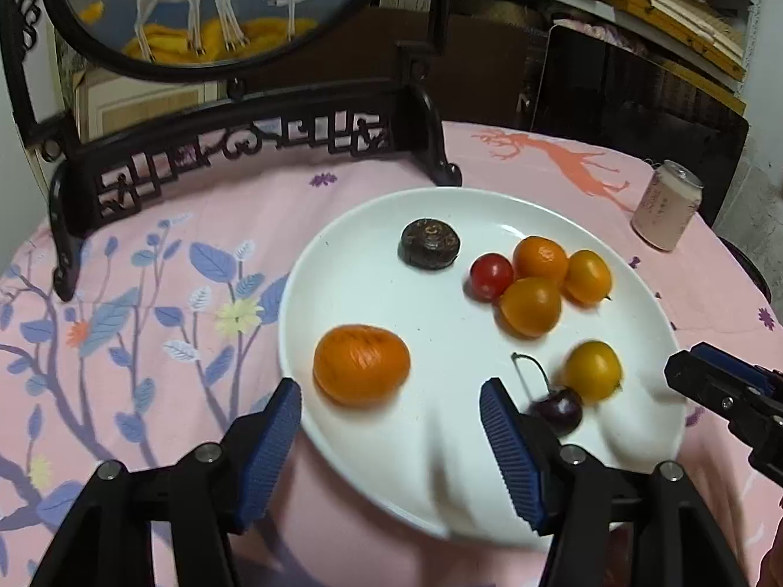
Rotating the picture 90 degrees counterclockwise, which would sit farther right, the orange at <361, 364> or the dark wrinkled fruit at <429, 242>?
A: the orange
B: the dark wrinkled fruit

A

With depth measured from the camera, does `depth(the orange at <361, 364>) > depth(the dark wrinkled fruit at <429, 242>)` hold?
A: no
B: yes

A

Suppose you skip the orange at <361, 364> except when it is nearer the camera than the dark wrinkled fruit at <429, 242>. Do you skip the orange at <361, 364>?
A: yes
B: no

B

